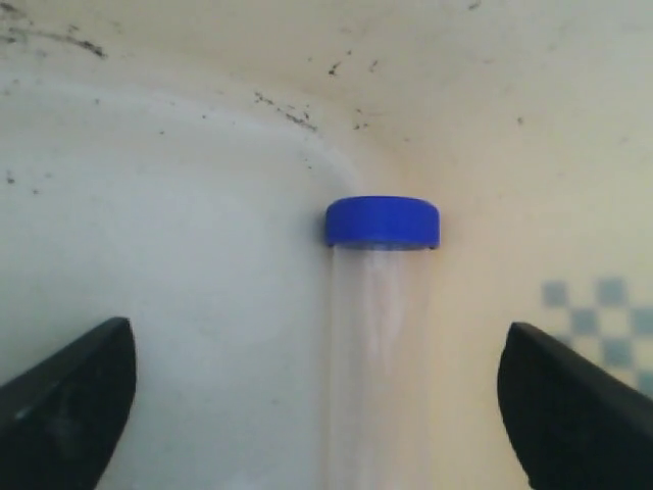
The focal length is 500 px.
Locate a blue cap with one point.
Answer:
(382,222)

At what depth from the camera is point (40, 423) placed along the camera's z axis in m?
0.081

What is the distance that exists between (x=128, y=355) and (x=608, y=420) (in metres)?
0.095

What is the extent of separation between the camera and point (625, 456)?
0.077 m

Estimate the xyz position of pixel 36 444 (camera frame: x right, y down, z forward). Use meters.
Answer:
(-0.045, 0.035, 0.080)

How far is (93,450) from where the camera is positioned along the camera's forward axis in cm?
9.9

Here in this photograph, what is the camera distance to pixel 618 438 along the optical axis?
0.079 m

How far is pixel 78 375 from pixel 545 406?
3.52 inches

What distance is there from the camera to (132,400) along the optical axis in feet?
0.381

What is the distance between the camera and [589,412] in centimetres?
8.7

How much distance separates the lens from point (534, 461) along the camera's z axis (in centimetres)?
10.6

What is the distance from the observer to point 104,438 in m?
0.104

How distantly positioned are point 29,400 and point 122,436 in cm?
4.3

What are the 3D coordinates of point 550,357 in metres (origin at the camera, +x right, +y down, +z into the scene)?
(0.044, 0.027, 0.100)
